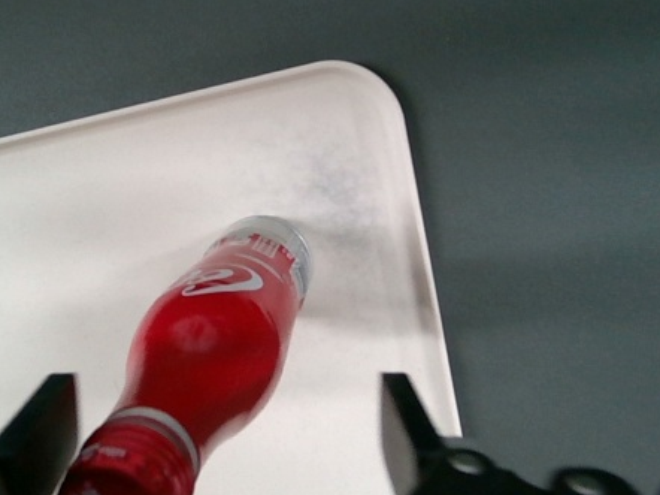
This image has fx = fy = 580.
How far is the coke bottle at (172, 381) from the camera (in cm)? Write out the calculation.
Physical span ≈ 4.0 cm
Edge pixels: (128, 359), (249, 420)
Apparent span = sqrt((249 - 128)^2 + (420 - 359)^2) = 136 px
Depth = focal length * physical span / apparent span = 580 * 4.0 / 136 = 17.1 cm
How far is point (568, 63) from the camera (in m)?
0.263
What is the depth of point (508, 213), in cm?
27.8
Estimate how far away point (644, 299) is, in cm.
27.5
